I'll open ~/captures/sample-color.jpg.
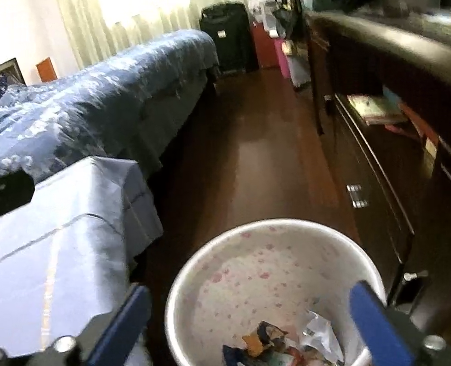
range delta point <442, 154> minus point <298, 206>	-746 mm
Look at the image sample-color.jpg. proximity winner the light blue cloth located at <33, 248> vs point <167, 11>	the light blue cloth located at <33, 248>
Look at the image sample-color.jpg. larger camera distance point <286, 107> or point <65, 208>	point <286, 107>
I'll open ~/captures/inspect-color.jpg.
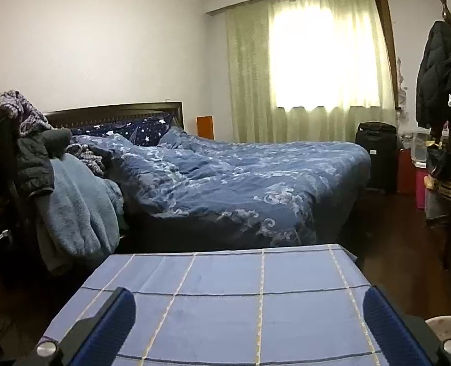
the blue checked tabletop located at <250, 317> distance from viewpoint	406 mm
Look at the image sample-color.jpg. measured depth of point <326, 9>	712 mm
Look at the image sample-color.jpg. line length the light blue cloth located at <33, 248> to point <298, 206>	852 mm
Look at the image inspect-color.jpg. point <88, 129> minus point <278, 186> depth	1267 mm
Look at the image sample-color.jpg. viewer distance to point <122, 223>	362 mm
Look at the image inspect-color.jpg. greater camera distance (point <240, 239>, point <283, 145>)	point <283, 145>
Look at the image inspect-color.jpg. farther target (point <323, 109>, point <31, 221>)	point <323, 109>
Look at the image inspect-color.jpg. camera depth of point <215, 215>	816 mm
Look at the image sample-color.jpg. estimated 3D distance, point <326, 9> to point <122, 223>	814 mm
